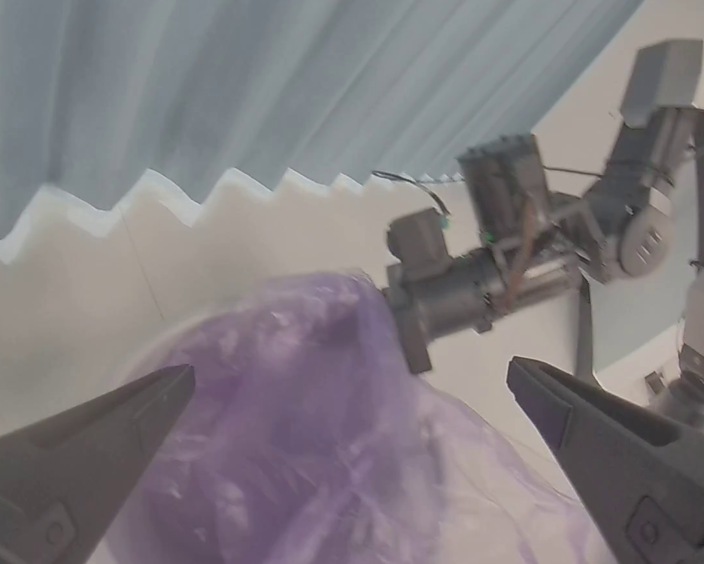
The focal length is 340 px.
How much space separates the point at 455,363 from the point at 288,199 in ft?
2.072

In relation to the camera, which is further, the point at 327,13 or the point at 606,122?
the point at 606,122

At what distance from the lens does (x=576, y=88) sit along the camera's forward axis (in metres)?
1.667

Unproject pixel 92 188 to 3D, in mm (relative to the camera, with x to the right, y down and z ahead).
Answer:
(-436, -134, 454)

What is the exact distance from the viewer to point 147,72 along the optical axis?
32.4 cm

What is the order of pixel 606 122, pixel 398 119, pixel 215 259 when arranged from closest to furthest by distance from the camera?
pixel 215 259 < pixel 398 119 < pixel 606 122

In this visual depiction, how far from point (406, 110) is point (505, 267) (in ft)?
2.710

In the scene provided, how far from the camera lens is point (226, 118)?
0.509 metres

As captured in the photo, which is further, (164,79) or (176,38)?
(164,79)

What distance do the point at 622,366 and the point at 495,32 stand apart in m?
1.300

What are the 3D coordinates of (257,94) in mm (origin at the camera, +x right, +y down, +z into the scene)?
(-156, -299, 473)

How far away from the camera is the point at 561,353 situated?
1342mm

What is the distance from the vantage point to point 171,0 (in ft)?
0.845

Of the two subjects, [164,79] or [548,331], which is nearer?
[164,79]

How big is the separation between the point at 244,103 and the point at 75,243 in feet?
1.264

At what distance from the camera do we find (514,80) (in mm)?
1111

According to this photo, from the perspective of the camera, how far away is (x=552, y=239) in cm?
21.5

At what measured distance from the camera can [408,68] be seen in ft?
2.301

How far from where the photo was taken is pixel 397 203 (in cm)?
125.4

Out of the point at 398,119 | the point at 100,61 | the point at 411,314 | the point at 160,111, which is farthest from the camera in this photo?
the point at 398,119

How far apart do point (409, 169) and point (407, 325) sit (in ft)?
3.922

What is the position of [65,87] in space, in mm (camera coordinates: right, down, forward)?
(-407, -247, 319)

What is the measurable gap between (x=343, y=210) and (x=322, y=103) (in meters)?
0.406
